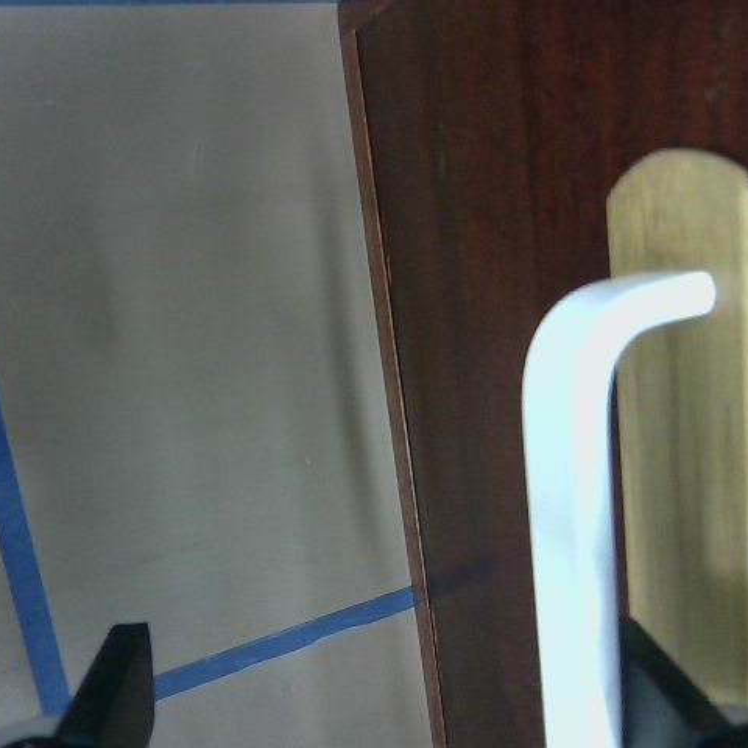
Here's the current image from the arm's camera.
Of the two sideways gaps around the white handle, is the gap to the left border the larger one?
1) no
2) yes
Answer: 2
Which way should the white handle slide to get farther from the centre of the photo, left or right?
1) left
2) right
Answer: 2
